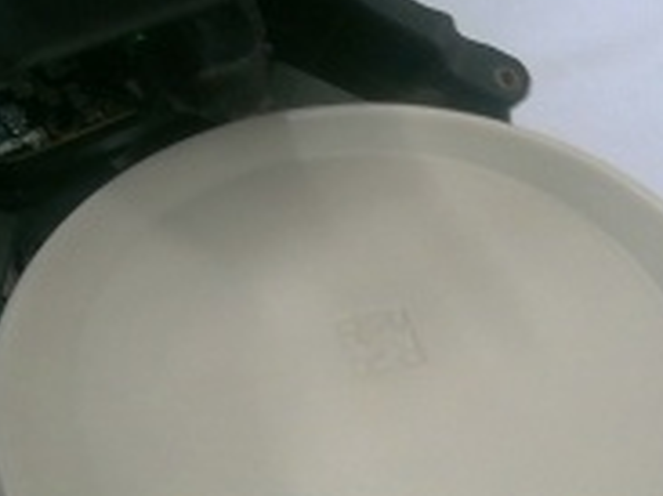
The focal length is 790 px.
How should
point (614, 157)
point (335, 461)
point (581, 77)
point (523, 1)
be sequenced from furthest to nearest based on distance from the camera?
point (523, 1) → point (581, 77) → point (614, 157) → point (335, 461)

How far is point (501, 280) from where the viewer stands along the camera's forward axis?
0.284ft

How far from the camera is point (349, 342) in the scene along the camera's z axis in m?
0.081

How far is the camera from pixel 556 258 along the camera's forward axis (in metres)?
0.089

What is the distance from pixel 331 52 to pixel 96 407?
0.291 feet

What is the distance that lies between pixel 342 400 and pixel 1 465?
32 mm

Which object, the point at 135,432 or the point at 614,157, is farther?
the point at 614,157

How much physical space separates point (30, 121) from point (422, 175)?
58 mm

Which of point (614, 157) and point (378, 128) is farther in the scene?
point (614, 157)

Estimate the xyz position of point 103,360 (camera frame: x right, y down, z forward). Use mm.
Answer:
(-23, 11, 78)

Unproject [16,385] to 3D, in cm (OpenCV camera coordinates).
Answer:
(-3.1, 1.3, 7.4)

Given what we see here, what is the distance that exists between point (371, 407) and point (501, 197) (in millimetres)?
33

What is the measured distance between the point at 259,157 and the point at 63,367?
0.036 meters

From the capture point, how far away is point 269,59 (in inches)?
5.71

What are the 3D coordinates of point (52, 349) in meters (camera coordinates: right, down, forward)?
(-0.028, 0.010, 0.078)

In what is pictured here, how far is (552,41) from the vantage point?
43.3 centimetres

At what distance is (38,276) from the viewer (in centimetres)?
8.3

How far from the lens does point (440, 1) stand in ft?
1.539

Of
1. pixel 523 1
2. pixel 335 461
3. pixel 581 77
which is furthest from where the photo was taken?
pixel 523 1

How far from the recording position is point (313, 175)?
0.096 metres

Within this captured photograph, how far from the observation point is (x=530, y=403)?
0.251 ft

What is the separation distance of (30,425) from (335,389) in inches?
1.15
